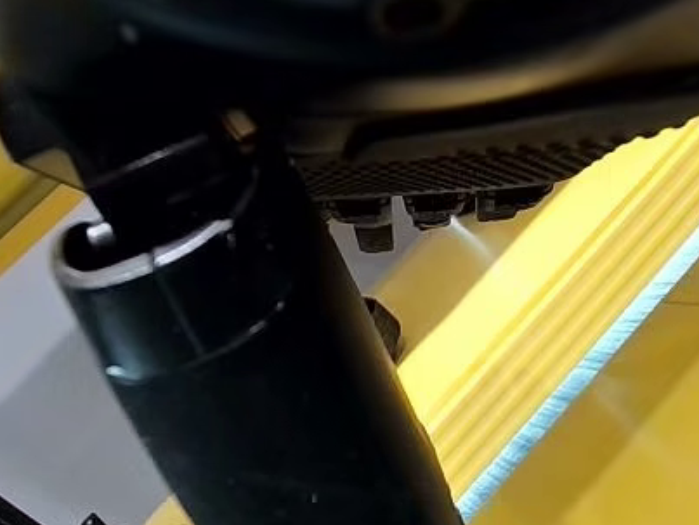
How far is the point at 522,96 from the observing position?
5.5 centimetres

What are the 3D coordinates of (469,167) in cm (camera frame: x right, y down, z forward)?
(1.6, -1.3, 7.1)

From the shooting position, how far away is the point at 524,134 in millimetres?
62

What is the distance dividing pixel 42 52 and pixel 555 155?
5.7cm

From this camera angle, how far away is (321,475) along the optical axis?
0.196 ft

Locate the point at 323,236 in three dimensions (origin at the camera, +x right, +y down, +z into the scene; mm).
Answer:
(-3, -3, 65)

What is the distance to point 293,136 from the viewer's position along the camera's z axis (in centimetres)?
6.2

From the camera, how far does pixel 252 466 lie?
5.9 centimetres

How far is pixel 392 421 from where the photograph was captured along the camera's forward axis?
6.5cm

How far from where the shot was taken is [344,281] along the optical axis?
0.217 ft

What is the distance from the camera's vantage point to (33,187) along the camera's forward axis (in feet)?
2.01

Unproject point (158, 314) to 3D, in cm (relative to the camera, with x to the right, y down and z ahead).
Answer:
(-2.0, 0.5, 5.5)

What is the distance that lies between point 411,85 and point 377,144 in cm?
1.1

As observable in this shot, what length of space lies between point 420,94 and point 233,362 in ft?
0.11

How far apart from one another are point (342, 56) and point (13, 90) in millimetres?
35

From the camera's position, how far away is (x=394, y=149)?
65mm
